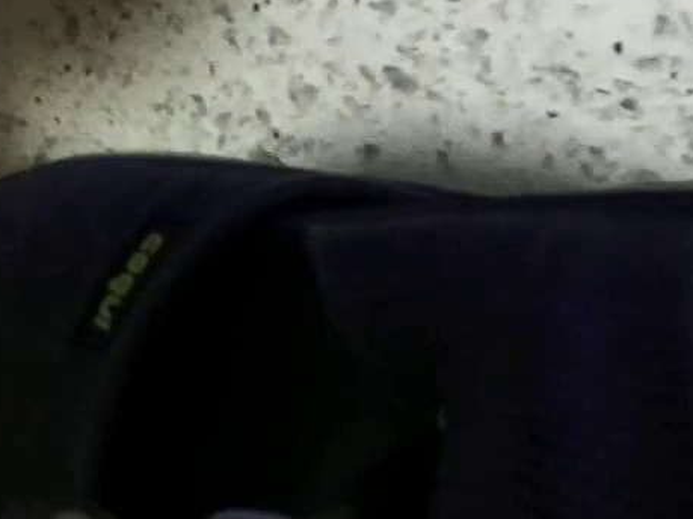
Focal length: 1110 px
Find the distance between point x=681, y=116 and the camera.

0.286 m.

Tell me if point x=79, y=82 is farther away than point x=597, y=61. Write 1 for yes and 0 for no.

1

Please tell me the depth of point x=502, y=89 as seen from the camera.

The camera is 0.297 m from point x=502, y=89.

